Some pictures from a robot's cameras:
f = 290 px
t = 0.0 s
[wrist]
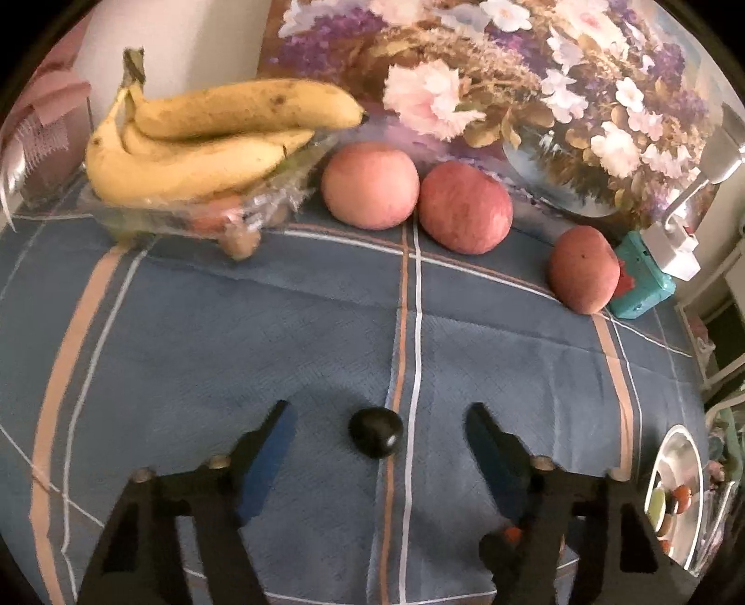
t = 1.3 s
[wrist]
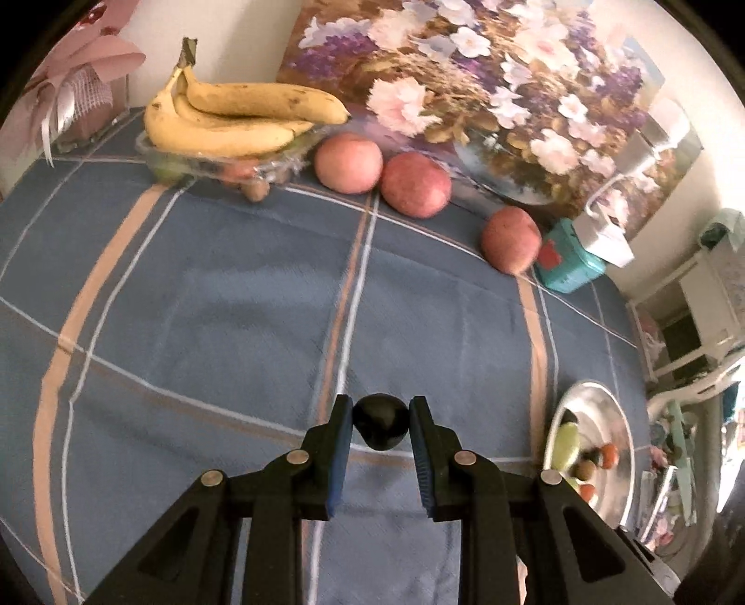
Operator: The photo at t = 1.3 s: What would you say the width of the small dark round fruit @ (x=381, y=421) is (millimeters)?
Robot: 24 mm
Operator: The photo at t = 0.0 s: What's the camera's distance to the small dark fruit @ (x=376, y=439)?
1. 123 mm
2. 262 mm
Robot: 1
